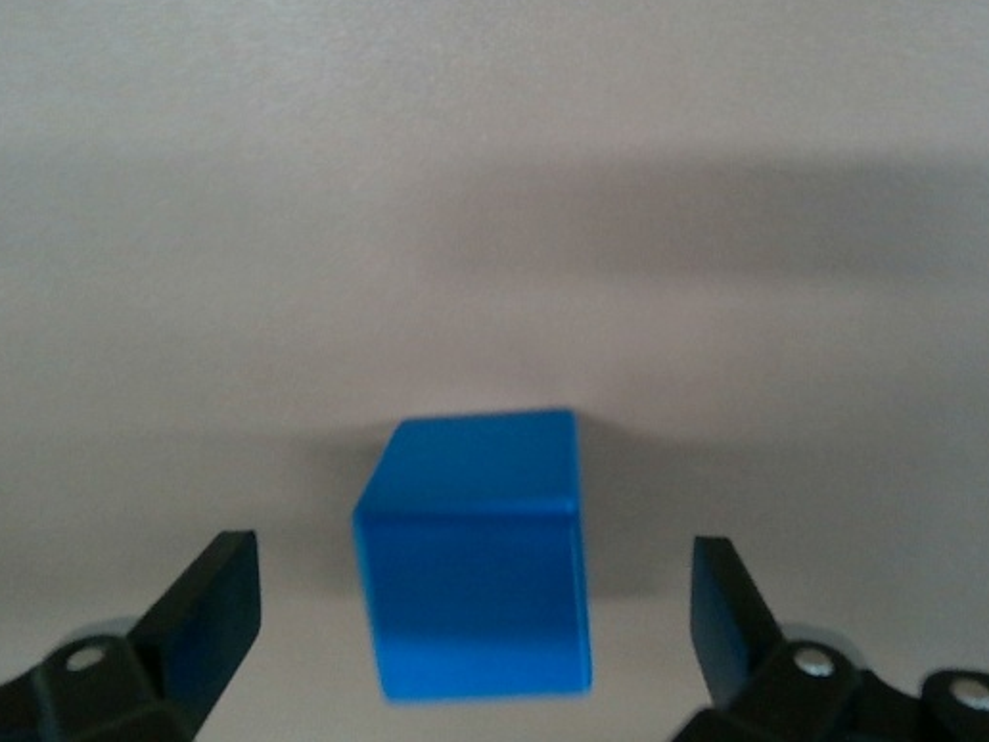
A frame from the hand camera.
The estimated width of the blue block @ [476, 555] is 0.05m.
The camera is separated from the blue block @ [476, 555] by 0.16m.
